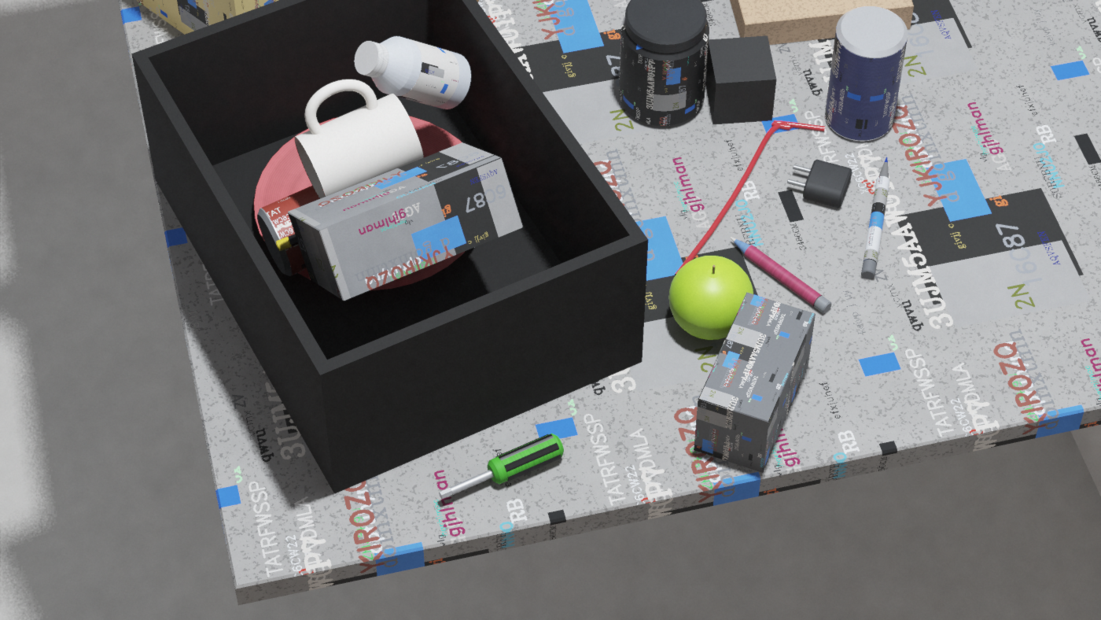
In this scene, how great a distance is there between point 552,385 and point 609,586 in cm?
84.3

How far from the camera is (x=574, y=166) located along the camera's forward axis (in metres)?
2.118

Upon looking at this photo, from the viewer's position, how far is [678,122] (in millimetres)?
2353

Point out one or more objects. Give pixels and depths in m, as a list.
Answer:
- box (753,381): 2.080 m
- jar (663,60): 2.283 m

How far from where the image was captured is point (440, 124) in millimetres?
2357

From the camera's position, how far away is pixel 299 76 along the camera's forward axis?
229.4 cm

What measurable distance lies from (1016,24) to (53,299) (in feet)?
4.506

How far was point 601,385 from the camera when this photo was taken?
2171mm

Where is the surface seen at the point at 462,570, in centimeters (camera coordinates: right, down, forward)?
(-10.5, 31.1, 295.6)

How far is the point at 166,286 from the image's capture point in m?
3.222

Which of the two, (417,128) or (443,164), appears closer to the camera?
(443,164)

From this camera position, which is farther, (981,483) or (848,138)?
(981,483)

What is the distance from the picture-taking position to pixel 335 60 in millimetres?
2302

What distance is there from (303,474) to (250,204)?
0.307m

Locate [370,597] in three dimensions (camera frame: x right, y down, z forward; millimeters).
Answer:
(-215, 342, 2933)

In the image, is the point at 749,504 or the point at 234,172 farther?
the point at 749,504

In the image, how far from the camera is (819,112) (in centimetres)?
237.2

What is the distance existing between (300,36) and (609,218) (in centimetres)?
37.0
